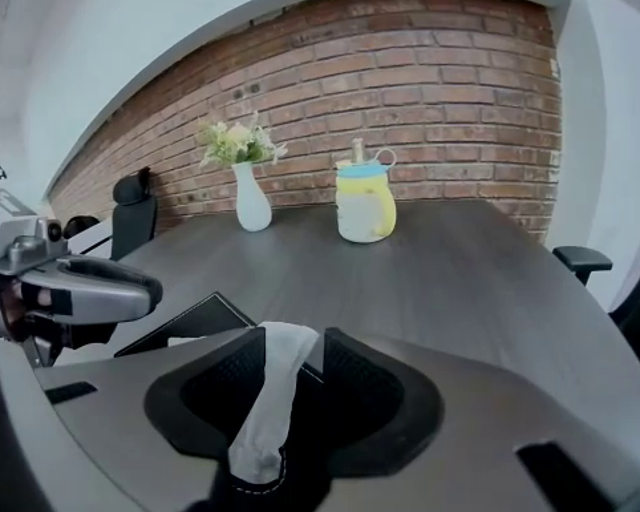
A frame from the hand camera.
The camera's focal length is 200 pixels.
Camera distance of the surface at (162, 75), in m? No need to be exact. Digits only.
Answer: 0.48
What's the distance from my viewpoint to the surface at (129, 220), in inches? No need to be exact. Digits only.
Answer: 29
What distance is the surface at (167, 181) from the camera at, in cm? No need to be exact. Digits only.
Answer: 77
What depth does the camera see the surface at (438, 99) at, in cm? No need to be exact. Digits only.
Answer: 44
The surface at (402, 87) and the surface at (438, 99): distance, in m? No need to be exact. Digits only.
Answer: 0.11
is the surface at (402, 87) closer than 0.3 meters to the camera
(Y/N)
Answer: N
